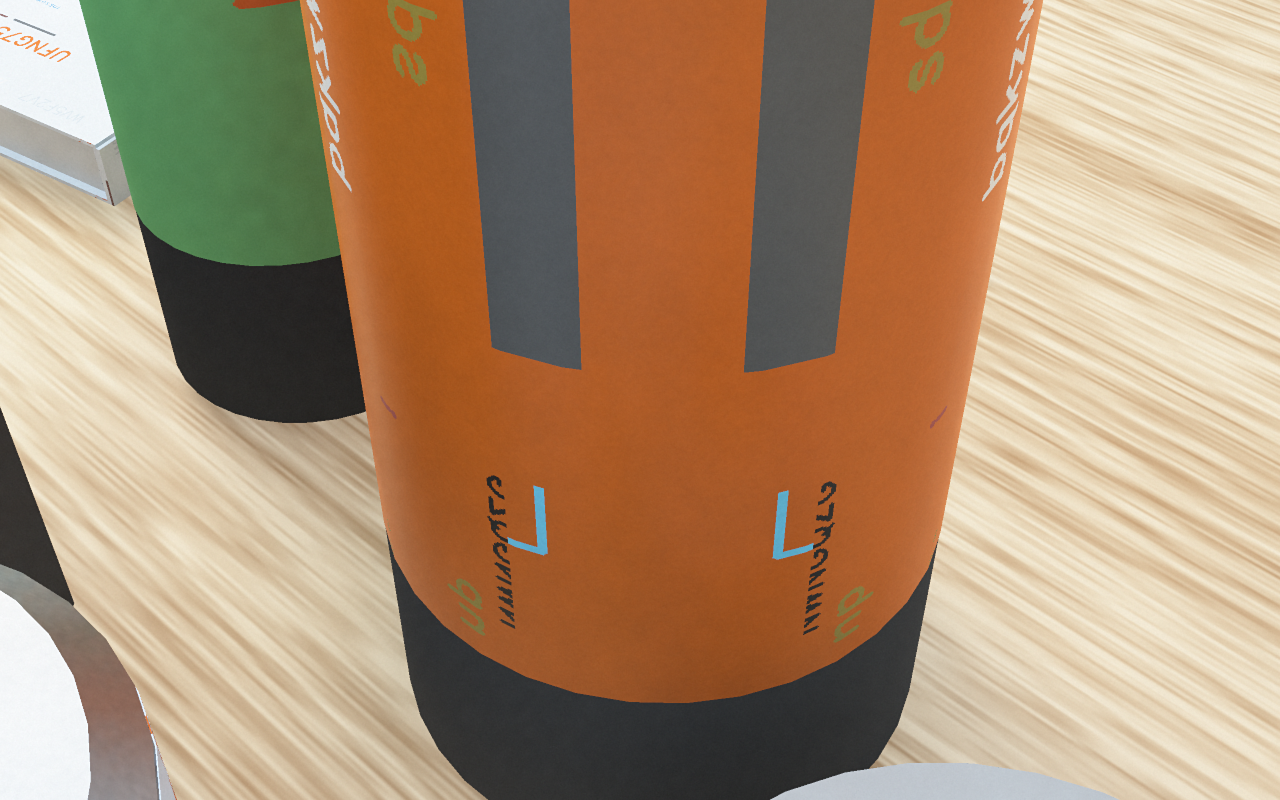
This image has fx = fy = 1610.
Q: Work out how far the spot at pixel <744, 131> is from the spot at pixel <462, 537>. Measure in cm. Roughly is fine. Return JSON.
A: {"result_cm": 8}
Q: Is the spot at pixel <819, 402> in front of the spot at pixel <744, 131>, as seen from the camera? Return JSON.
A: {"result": false}
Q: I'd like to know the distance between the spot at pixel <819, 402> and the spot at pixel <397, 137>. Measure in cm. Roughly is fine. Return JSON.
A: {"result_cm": 6}
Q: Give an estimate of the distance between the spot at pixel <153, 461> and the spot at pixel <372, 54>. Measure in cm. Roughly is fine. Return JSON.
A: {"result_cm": 17}
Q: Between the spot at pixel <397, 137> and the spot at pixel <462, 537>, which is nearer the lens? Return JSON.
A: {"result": "spot at pixel <397, 137>"}
